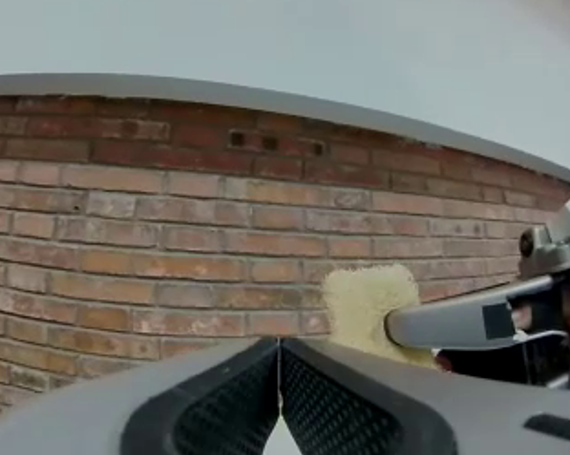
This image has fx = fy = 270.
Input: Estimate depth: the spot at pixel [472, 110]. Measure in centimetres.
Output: 61.2 cm.
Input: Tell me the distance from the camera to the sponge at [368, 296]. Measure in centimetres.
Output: 18.4 cm.
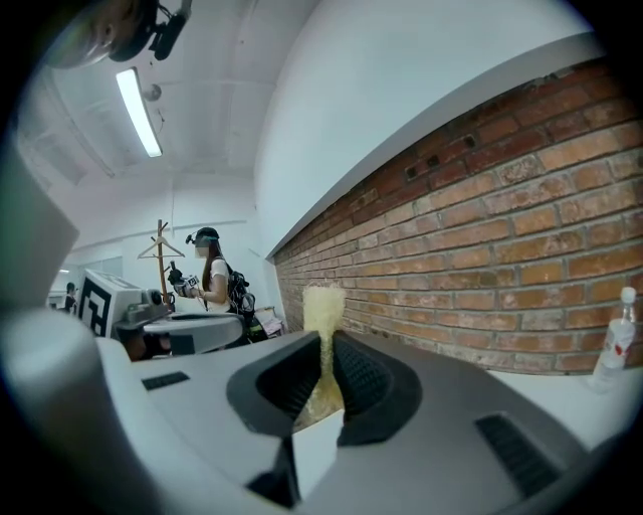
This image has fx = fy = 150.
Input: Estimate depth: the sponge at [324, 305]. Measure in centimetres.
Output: 10.4 cm.
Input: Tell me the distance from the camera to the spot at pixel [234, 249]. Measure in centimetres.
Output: 226.9 cm.
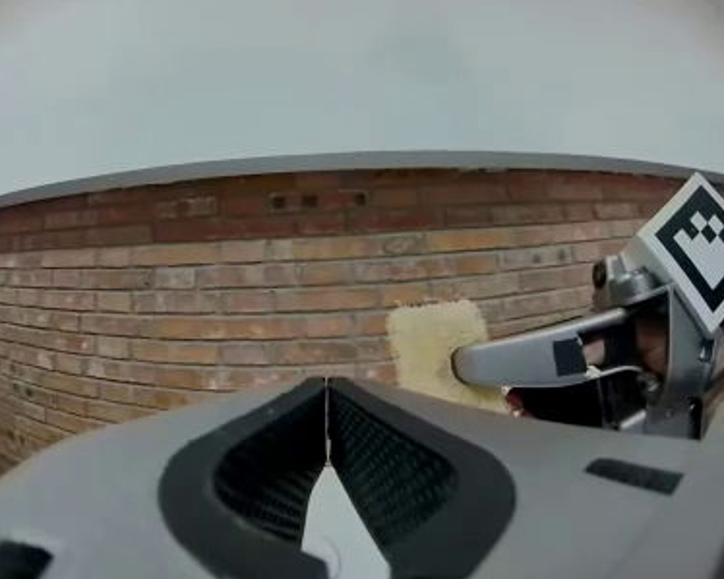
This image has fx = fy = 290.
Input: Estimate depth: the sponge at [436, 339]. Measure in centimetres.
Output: 19.3 cm.
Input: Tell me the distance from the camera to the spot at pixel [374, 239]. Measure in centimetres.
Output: 67.6 cm.
